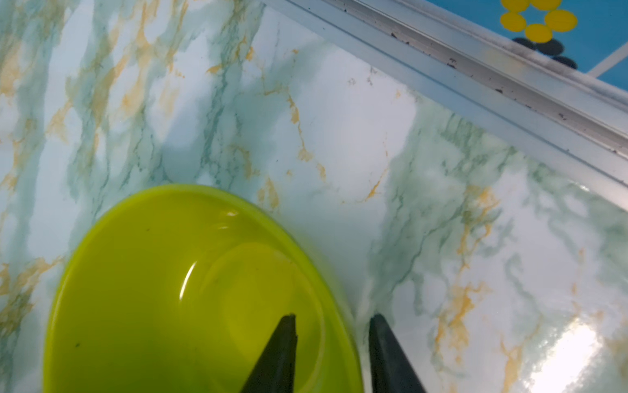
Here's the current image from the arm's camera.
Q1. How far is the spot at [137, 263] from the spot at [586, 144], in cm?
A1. 17.7 centimeters

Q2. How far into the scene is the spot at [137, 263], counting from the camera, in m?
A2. 0.111 meters

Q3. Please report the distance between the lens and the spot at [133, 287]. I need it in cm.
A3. 11.4 centimeters

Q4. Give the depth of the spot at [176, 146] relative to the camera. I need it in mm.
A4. 152 millimeters

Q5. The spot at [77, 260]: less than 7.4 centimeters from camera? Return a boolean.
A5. false

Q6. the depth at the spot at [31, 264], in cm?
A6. 18.6 centimeters

